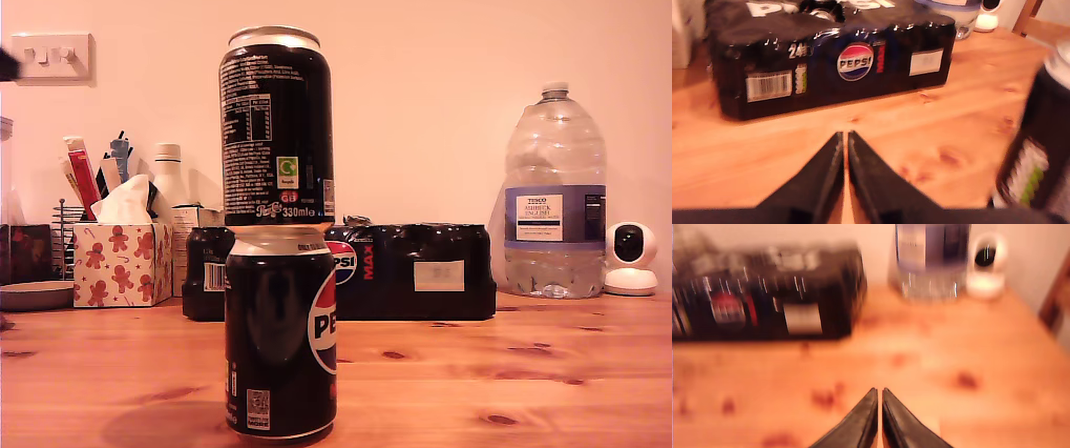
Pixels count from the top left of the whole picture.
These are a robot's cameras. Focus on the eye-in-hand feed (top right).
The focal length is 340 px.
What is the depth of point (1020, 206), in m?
0.22
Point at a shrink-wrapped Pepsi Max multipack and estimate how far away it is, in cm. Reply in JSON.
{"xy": [829, 52], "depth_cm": 48.8}
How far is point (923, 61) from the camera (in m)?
0.56
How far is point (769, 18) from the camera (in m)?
0.53
